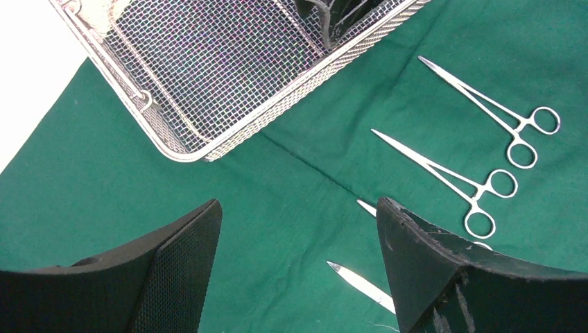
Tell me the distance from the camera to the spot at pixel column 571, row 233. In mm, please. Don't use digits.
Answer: Two hundred ninety-seven millimetres
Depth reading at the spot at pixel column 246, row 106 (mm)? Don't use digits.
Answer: Three hundred sixteen millimetres
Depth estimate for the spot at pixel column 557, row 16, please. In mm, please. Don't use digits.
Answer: Three hundred twenty-three millimetres
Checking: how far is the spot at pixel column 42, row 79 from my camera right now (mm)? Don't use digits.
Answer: Three hundred twenty-one millimetres
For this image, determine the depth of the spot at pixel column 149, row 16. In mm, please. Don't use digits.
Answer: Three hundred twenty-seven millimetres
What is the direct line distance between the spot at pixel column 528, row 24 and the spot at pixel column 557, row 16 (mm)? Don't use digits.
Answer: Thirty-two millimetres
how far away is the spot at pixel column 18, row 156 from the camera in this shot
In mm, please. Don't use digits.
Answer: Three hundred twelve millimetres
